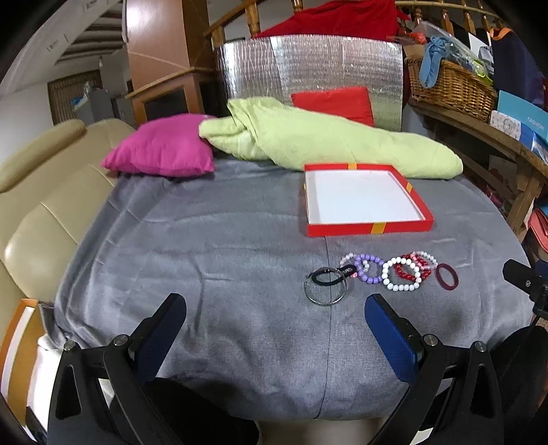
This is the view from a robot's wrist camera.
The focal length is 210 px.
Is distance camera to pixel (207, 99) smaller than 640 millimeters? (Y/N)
N
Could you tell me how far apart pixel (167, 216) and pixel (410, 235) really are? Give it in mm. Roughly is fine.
578 millimeters
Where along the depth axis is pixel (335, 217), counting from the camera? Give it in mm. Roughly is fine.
417 millimeters
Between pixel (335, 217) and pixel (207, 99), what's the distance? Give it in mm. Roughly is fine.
966 millimeters
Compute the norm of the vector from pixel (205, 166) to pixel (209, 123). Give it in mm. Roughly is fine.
145 millimeters
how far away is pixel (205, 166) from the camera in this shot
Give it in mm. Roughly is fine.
602 millimeters
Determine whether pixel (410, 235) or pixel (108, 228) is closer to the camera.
Pixel (410, 235)
